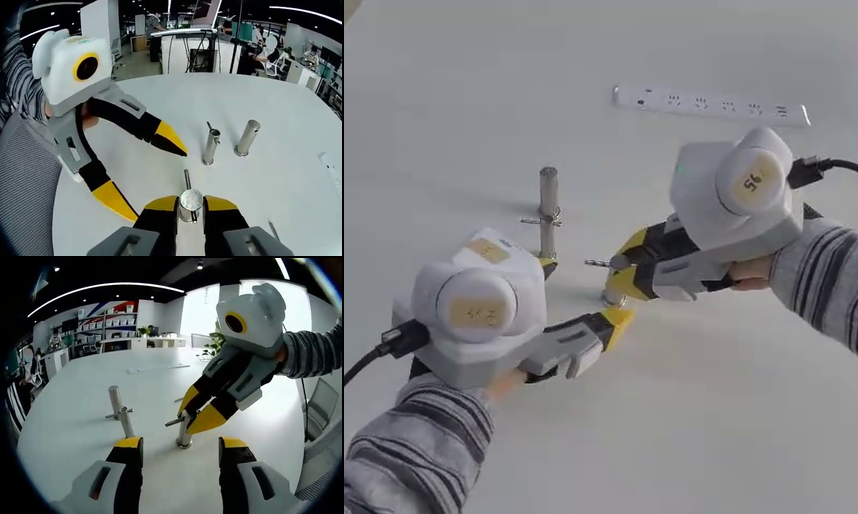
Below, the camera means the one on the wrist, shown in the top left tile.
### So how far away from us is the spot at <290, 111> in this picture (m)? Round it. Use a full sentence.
Looking through the camera, the spot at <290, 111> is about 0.29 meters away.

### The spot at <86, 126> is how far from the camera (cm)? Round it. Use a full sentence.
In this image, the depth of the spot at <86, 126> is roughly 16 centimeters.

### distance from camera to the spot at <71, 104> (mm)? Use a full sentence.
The camera is separated from the spot at <71, 104> by 101 millimeters.

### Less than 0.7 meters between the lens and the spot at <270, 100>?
Yes

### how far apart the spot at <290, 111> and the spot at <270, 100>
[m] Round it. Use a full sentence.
The spot at <270, 100> lies at a distance from the spot at <290, 111> of about 0.08 meters.

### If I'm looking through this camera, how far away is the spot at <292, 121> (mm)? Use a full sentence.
Looking through the camera, the spot at <292, 121> is about 257 millimeters away.

